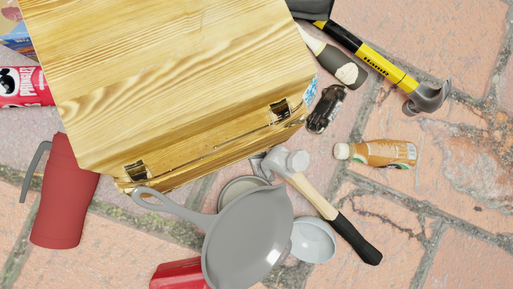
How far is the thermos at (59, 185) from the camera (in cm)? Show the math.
Edge pixels: (65, 131), (31, 241)
Real size parallel to the image plane ≈ 19.2 cm
Apparent size = √((65 - 31)² + (241 - 131)²) = 115 px
Focal length ≈ 370 px
Depth = focal length × real size / apparent size = 370 × 19.2 / 115 = 61.8 cm
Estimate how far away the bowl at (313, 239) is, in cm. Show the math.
Edge pixels: (313, 216), (313, 263)
Real size parallel to the image plane ≈ 9.1 cm
Apparent size = 263 - 216 = 47 px
Depth = focal length × real size / apparent size = 370 × 9.1 / 47 = 71.6 cm
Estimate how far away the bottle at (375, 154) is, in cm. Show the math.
Edge pixels: (333, 150), (417, 156)
Real size parallel to the image plane ≈ 17.0 cm
Apparent size = √((417 - 333)² + (156 - 150)²) = 84 px
Depth = focal length × real size / apparent size = 370 × 17.0 / 84 = 74.9 cm
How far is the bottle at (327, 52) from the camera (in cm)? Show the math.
Edge pixels: (295, 23), (365, 79)
Real size parallel to the image plane ≈ 17.8 cm
Apparent size = √((365 - 295)² + (79 - 23)²) = 90 px
Depth = focal length × real size / apparent size = 370 × 17.8 / 90 = 73.2 cm
